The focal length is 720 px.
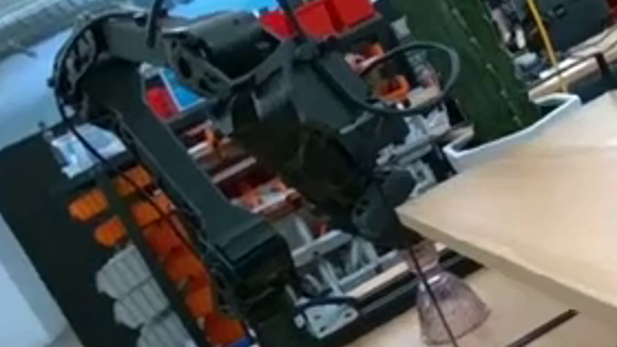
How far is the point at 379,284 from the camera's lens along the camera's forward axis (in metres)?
0.856

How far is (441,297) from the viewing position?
26.12 inches

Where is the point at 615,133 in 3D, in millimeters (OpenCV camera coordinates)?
(184, -24, 414)

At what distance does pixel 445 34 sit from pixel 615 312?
474mm

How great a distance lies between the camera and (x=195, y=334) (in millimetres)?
2921

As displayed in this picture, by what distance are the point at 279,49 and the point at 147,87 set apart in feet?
0.917

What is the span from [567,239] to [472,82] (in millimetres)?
392

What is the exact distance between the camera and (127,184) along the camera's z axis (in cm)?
288.8

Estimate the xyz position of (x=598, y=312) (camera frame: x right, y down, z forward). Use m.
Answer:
(0.097, 0.046, 0.227)

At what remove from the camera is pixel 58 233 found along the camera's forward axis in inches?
187.24

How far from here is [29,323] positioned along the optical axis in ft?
17.220

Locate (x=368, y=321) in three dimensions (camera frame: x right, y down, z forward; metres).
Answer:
(0.066, 0.162, 0.767)

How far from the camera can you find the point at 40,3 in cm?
486.4

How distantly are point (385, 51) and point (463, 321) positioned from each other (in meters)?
1.979

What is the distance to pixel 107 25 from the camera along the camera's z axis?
71.5 centimetres

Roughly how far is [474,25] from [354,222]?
0.217 metres

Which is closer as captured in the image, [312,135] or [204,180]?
[312,135]

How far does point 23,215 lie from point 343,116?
15.050 feet

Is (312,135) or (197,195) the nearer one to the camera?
(312,135)

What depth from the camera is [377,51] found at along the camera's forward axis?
2.521 m
